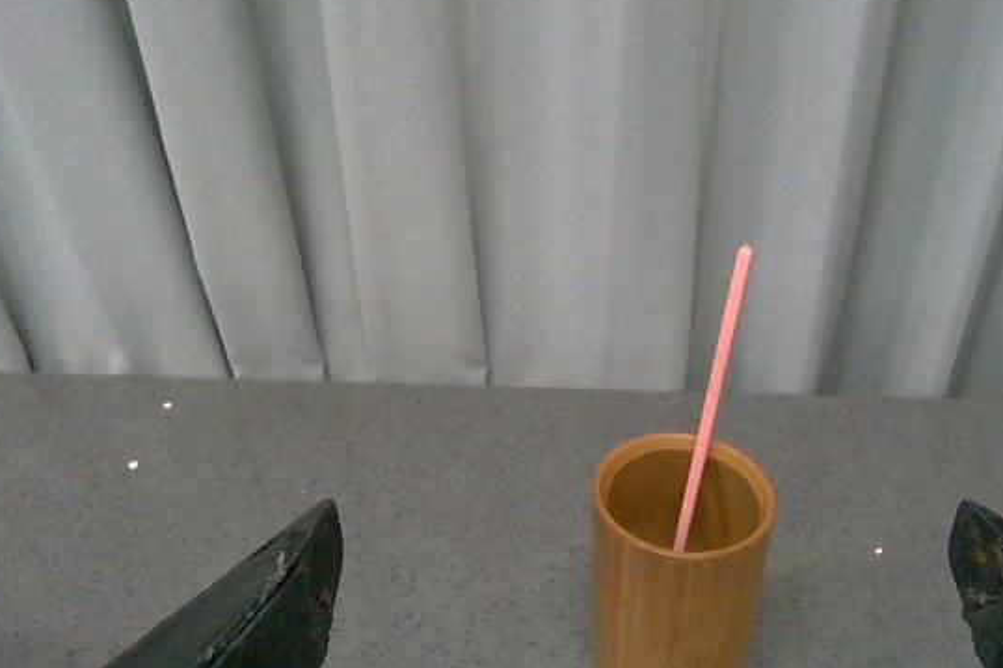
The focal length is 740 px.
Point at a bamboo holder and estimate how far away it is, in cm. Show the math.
Position in the image: (674, 613)
Opposite edges: (596, 586), (760, 586)
Size in the image = 760 - 596 = 164 px
Physical size ≈ 7.3 cm
Distance from the camera = focal length · physical size / size in the image = 740 · 7.3 / 164 = 32.9 cm
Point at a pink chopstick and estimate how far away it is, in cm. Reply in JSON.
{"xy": [741, 274], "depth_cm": 34.8}
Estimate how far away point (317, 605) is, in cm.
9.1
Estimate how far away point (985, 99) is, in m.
0.518
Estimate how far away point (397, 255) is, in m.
0.570
